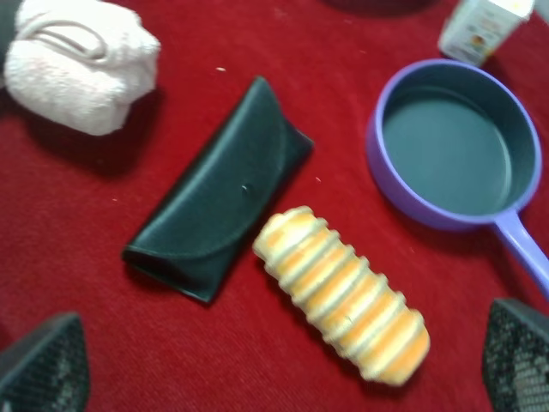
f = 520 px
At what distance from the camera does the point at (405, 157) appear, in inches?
18.3 in, roughly.
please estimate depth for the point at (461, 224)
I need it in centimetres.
42.5 cm from the camera.
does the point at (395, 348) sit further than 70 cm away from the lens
no
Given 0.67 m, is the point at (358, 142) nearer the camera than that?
yes
